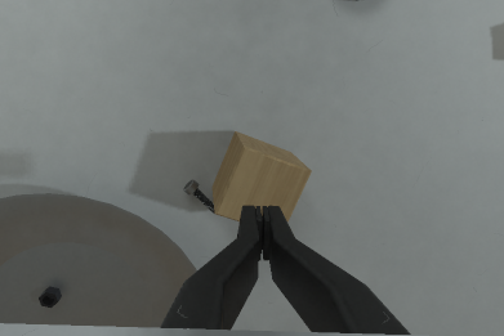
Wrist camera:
Prompt: Quick check: fingertips to the block located at (258, 178), along the approach axis, how far (millimetres)?
Response: About 60 mm, forward only.

Prompt: Quick check: fingertips to the nut, along the approach axis, how far (millimetres)?
Response: About 88 mm, forward only.

Prompt: Quick check: fingertips to the bolt, along the approach axis, how far (millimetres)?
Response: About 94 mm, forward only.

Prompt: Quick check: fingertips to the plate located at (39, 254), along the approach axis, how far (millimetres)?
Response: About 88 mm, forward only.

Prompt: Quick check: fingertips to the spot at (346, 255), along the approach axis, how far (millimetres)?
Response: About 126 mm, forward only.

